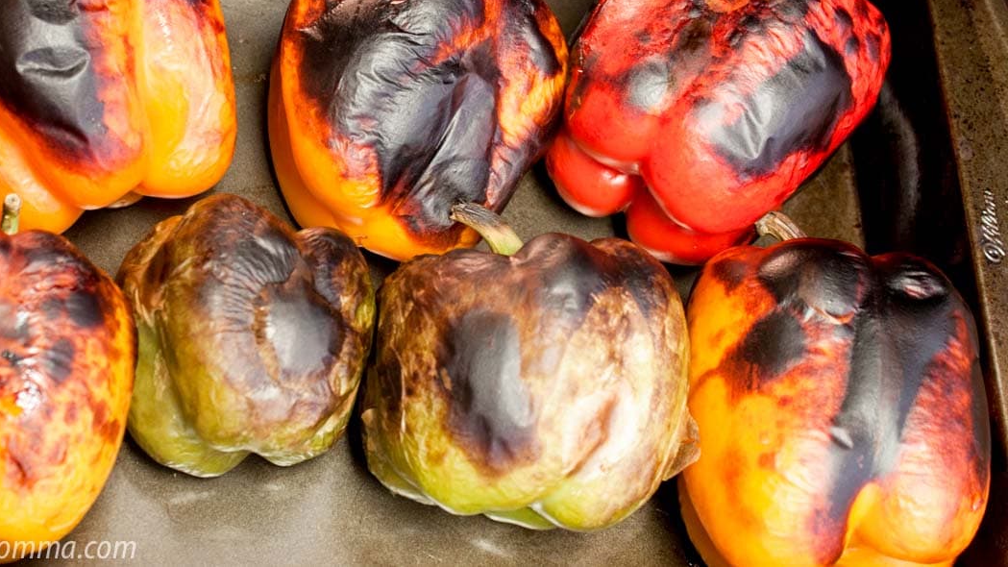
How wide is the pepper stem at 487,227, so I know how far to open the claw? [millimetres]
7 mm
